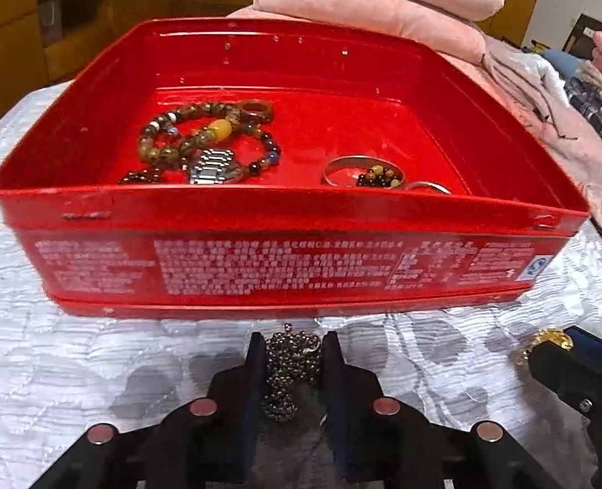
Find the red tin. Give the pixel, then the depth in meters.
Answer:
(293, 258), 0.107 meters

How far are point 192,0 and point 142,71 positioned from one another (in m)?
3.88

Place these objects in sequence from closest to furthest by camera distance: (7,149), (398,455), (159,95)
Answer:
(398,455) → (7,149) → (159,95)

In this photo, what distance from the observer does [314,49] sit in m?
0.26

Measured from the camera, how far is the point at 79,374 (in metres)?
0.10

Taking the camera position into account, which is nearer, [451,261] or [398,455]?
[398,455]

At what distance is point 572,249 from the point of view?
0.667ft

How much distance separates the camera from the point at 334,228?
10.0cm

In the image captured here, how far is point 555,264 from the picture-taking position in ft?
0.62

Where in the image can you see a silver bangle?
[362,169]

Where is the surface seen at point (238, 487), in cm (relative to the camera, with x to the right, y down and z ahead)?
(-2.0, 7.9, 9.0)

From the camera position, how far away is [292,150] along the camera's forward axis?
0.22 metres

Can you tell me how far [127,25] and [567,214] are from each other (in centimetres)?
246.3

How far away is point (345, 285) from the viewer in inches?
4.84

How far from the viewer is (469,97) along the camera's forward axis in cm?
21.0

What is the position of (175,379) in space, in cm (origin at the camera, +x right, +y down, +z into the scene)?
(-4.6, 4.9, 11.3)

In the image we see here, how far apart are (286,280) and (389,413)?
5.7 centimetres

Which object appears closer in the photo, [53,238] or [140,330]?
[53,238]

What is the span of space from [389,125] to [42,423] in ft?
0.99
